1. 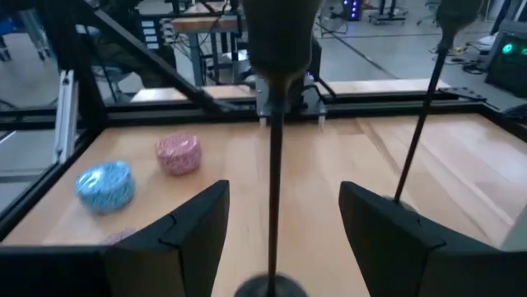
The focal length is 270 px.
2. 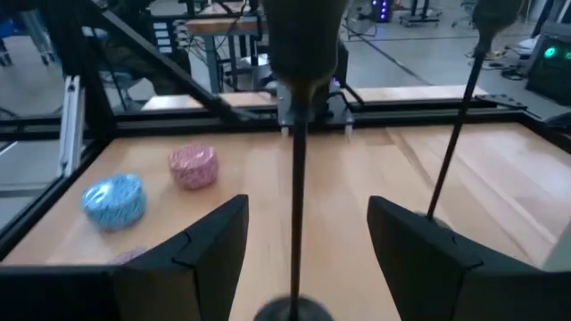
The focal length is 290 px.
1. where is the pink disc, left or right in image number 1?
left
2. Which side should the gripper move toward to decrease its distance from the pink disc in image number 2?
left
